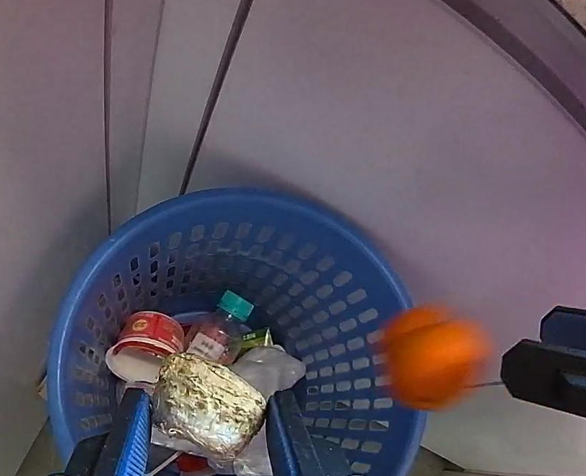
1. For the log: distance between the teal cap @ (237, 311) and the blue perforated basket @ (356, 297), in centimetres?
Estimated: 14.1 cm.
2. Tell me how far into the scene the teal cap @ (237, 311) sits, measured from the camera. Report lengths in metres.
0.439 m, roughly.
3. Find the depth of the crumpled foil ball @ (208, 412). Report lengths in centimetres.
Around 10.4 cm.
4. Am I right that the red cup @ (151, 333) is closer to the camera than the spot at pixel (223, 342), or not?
yes
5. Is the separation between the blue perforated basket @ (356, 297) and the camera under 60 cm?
yes
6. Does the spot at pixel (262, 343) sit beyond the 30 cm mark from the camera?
yes
